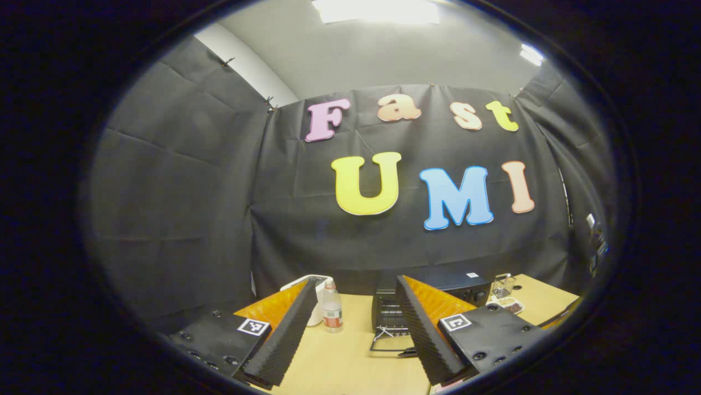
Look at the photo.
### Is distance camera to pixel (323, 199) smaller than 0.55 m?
No.

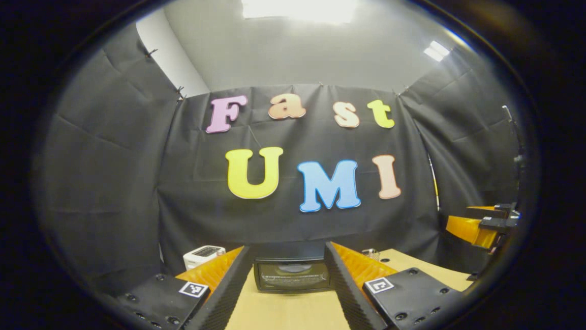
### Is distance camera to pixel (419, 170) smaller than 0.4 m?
No.

